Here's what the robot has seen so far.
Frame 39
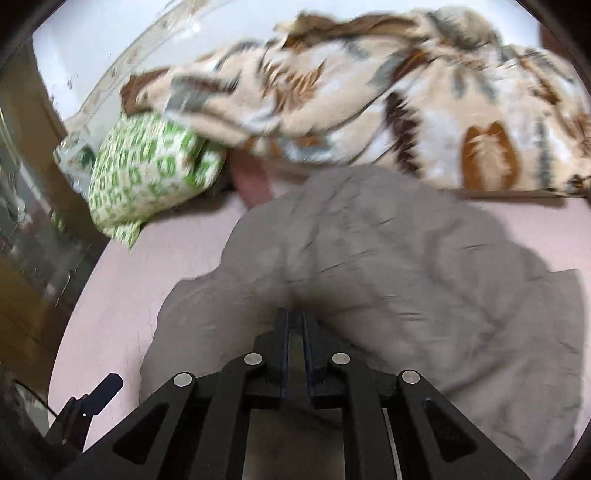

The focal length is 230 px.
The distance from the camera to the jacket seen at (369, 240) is 15.6 centimeters.
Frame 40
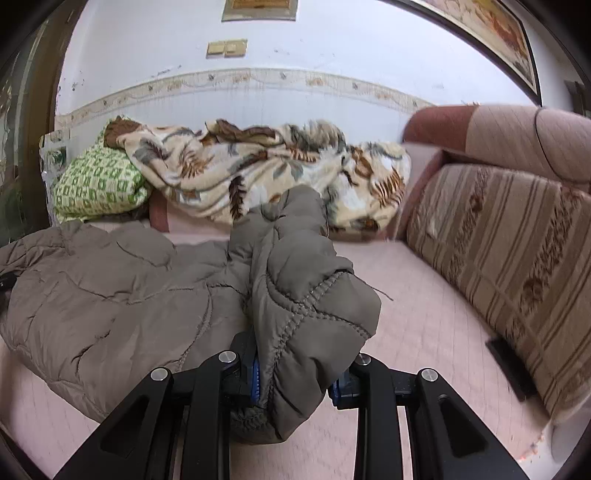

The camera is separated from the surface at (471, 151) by 44.9 centimeters.
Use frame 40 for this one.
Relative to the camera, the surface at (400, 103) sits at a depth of 77.3 centimeters.
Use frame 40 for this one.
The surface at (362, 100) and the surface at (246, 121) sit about 49.9 centimeters from each other.
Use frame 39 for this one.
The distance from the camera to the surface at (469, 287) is 12.1 centimeters.
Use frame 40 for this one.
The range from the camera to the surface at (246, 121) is 80.0 centimeters.
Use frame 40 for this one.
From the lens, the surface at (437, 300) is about 42.9 centimeters away.
